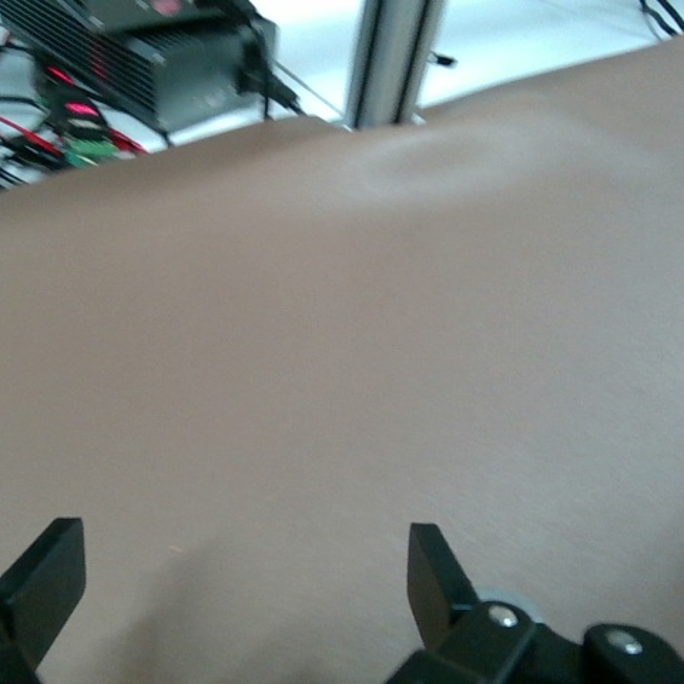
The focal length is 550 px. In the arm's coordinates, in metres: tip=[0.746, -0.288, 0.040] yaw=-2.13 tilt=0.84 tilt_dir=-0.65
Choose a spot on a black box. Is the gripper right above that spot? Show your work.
Black box: at (151, 59)
Going straight down, the gripper lands at: (244, 600)
Offset right in the image ≈ -0.075 m
Offset up in the image ≈ 0.331 m
Image right, in the arm's axes = (cos(yaw), sin(yaw)) = (cos(-2.13), sin(-2.13)) = (-0.531, -0.848)
Image up, in the arm's axes = (-sin(yaw), cos(yaw)) = (0.848, -0.531)
Move = offset right * image right + offset up * image up = -0.075 * (-0.531, -0.848) + 0.331 * (0.848, -0.531) = (0.321, -0.112) m
New position = tip + move = (0.746, -0.288) + (0.321, -0.112) = (1.067, -0.400) m
Length of the move = sqrt(0.321^2 + (-0.112)^2) = 0.340 m
Lined up (within 0.02 m)? 0.340 >= 0.02, so no
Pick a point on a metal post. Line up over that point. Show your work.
Metal post: at (392, 64)
Going straight down, the gripper lands at: (244, 600)
Offset right in the image ≈ 0.085 m
Offset up in the image ≈ 0.316 m
Image right, in the arm's axes = (cos(yaw), sin(yaw)) = (cos(-2.13), sin(-2.13)) = (-0.531, -0.848)
Image up, in the arm's axes = (-sin(yaw), cos(yaw)) = (0.848, -0.531)
Move = offset right * image right + offset up * image up = 0.085 * (-0.531, -0.848) + 0.316 * (0.848, -0.531) = (0.223, -0.240) m
New position = tip + move = (0.746, -0.288) + (0.223, -0.240) = (0.969, -0.528) m
Length of the move = sqrt(0.223^2 + (-0.240)^2) = 0.328 m
Lined up before the move (within 0.02 m)? 0.328 >= 0.02, so no
